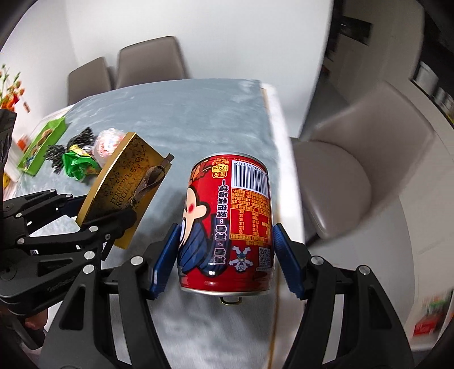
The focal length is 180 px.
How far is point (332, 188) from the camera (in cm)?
61.7
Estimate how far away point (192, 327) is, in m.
0.155
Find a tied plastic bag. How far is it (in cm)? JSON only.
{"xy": [109, 138], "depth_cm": 27.2}
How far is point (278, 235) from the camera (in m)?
0.103
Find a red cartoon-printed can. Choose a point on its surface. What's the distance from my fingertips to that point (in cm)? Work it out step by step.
Where the fingertips would meet: pixel (227, 230), depth ≈ 12.9 cm
Red cartoon-printed can: pixel (226, 253), depth ≈ 8.3 cm
Forward = object depth − fingertip depth = 8.3 − 12.9 = -4.6 cm
Right of the fingertips ≈ -0.1 cm
Down from the fingertips ≈ -0.1 cm
Straight-line distance = √(forward² + right² + down²) = √((-4.6)² + (-0.1)² + (-0.1)²) = 4.6 cm
